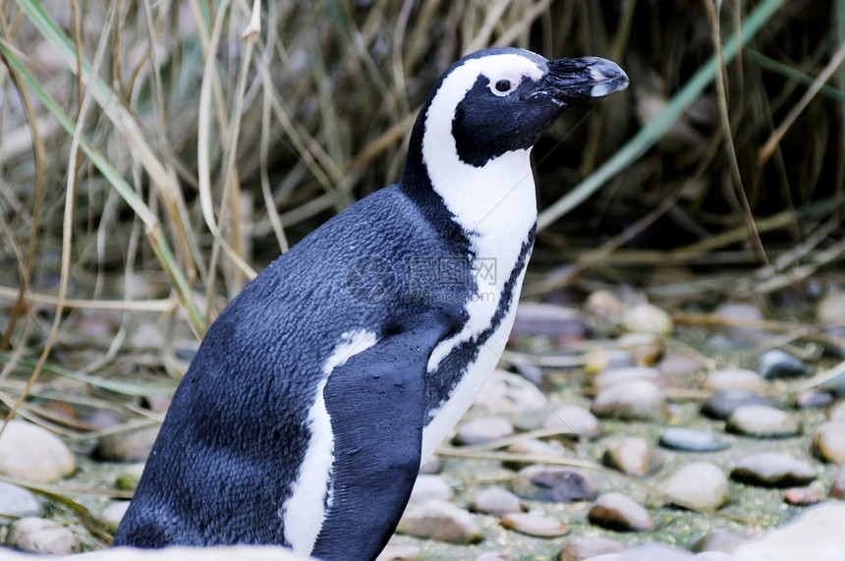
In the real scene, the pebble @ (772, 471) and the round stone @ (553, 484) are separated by 161mm, point to point.
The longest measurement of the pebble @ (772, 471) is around 62mm.
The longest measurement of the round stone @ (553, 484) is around 62mm.
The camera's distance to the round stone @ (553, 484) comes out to 1166mm.
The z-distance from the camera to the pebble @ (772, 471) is 1154mm.
